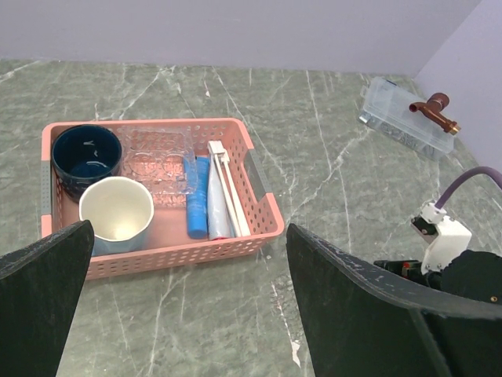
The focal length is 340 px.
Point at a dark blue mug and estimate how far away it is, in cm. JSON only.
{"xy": [86, 154], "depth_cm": 48.5}
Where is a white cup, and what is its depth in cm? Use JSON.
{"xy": [116, 210], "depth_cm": 40.2}
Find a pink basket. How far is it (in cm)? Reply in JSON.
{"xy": [180, 247], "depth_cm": 39.9}
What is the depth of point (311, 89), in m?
0.776
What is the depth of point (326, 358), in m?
0.101
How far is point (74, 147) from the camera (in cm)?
46.8
